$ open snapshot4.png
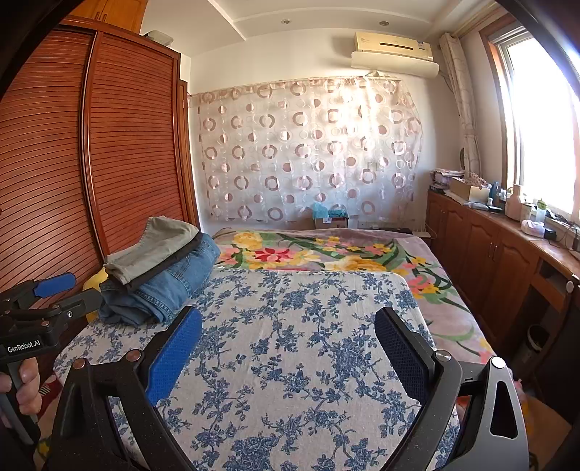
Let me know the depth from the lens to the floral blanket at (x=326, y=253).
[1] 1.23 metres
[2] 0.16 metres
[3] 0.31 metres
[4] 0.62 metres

1

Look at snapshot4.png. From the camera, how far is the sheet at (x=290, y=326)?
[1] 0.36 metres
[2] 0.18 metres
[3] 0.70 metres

1

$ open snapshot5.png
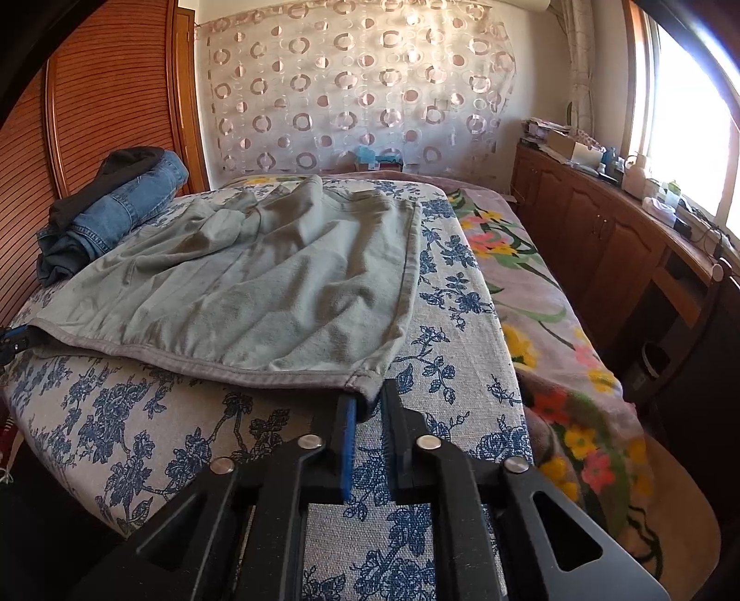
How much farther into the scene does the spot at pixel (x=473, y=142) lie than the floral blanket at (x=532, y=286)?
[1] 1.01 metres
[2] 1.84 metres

1

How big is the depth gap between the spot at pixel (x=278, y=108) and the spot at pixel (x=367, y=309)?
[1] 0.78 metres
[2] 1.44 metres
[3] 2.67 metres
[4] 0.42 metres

2

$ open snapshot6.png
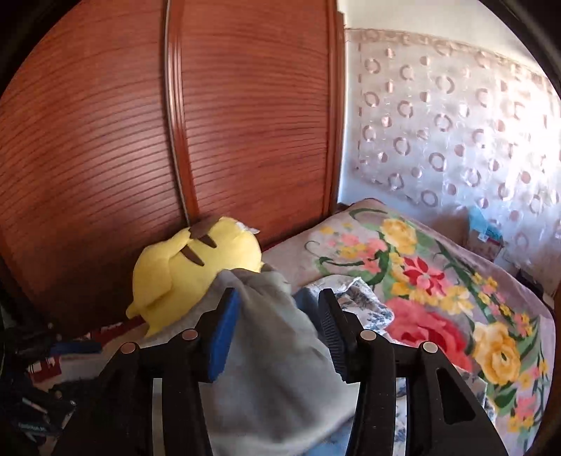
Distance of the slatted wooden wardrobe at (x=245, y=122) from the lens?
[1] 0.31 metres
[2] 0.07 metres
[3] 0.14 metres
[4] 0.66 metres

4

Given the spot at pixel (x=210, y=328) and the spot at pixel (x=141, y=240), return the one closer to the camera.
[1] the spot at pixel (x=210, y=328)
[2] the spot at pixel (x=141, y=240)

1

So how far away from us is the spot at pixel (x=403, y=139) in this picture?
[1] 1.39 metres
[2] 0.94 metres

1

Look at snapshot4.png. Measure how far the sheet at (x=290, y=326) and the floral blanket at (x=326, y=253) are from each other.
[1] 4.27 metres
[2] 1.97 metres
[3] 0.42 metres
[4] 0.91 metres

4

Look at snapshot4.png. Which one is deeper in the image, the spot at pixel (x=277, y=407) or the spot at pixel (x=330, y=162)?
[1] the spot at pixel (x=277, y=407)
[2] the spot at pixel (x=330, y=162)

2

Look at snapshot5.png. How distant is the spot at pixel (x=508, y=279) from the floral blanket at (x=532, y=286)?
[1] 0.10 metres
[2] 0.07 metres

2

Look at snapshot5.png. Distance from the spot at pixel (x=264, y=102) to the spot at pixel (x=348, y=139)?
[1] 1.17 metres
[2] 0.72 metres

2

